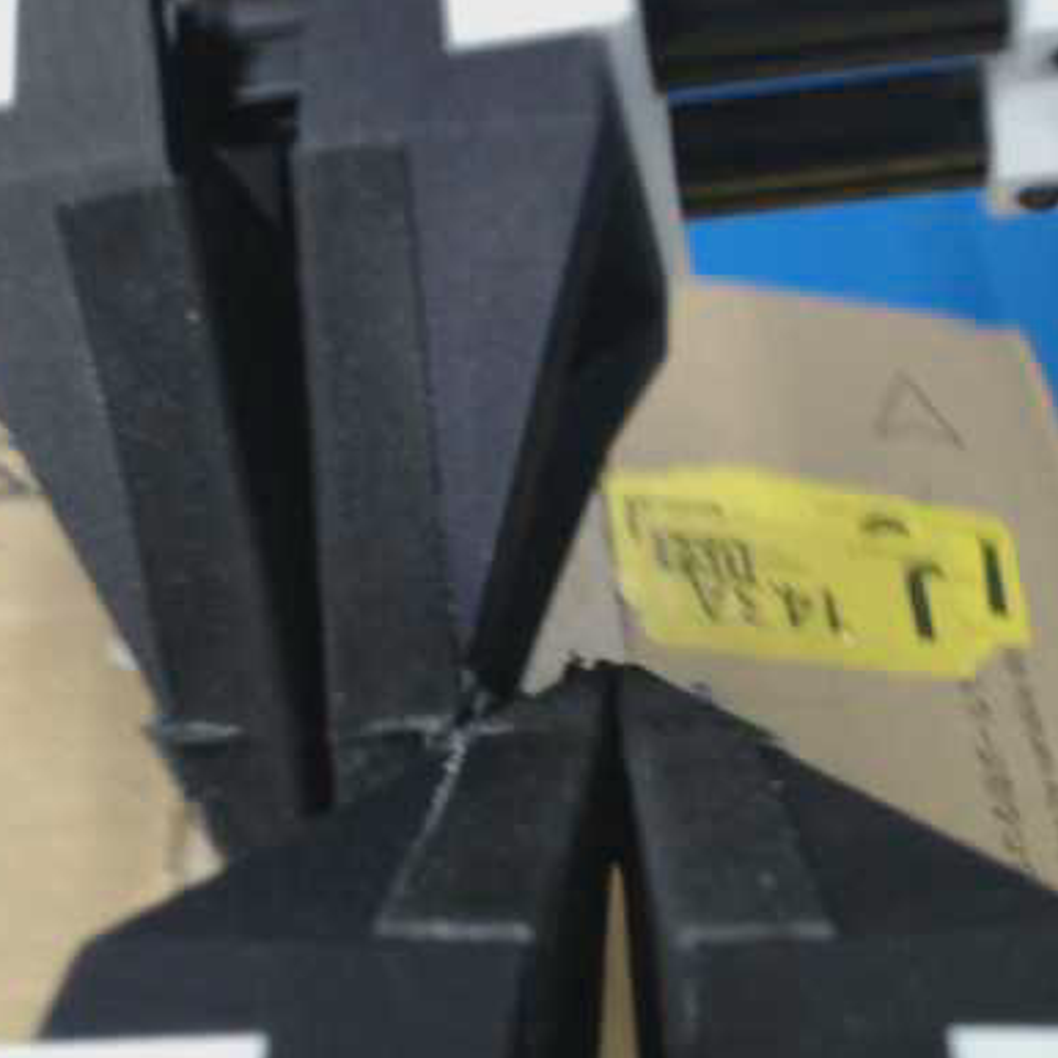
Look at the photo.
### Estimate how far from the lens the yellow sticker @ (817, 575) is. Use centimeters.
24.5 centimeters.

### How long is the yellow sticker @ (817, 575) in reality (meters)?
0.059 meters.

